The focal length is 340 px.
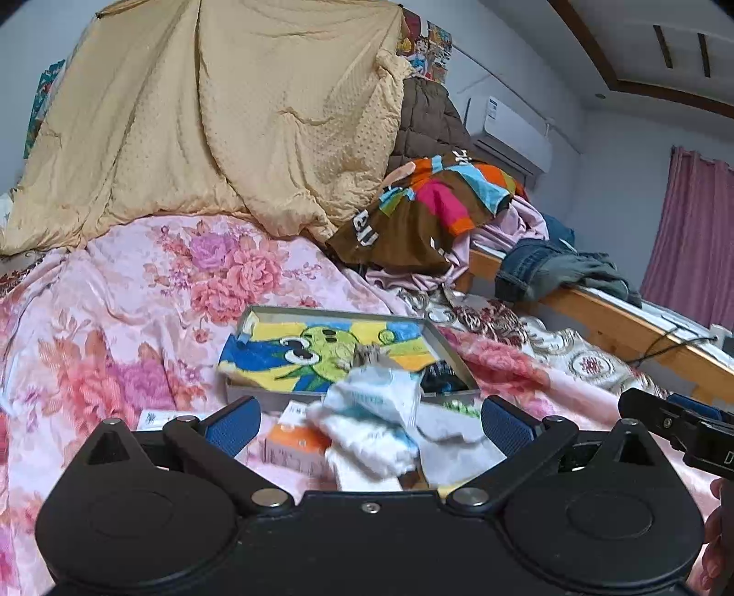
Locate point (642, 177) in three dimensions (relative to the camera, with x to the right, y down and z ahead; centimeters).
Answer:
(230.7, -118.5, 204.7)

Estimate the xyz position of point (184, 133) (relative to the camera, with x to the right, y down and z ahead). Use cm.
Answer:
(-54.0, -53.1, 78.2)

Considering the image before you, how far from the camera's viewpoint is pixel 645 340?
485 millimetres

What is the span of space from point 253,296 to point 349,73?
0.928 m

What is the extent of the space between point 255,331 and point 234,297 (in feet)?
0.475

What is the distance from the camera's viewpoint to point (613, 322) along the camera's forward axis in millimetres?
543

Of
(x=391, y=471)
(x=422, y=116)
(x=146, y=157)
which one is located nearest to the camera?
(x=391, y=471)

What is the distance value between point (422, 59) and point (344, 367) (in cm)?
162.1

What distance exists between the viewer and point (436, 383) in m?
0.479

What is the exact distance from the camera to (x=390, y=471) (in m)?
0.269

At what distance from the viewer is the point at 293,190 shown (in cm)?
93.7

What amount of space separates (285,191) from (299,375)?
626 millimetres

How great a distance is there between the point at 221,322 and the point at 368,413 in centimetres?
40.1

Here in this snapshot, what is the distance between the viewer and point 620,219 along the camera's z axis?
7.470ft

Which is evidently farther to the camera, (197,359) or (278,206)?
(278,206)

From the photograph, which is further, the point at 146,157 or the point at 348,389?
the point at 146,157

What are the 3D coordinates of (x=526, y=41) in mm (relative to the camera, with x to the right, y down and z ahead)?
(1105, -1960, 1652)

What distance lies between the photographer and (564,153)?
2358mm

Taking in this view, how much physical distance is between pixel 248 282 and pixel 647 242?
9.636 feet

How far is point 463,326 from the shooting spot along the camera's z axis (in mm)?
655

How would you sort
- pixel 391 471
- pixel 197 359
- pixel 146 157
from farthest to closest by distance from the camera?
pixel 146 157, pixel 197 359, pixel 391 471

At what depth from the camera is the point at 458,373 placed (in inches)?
21.39

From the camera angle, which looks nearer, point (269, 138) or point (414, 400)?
point (414, 400)
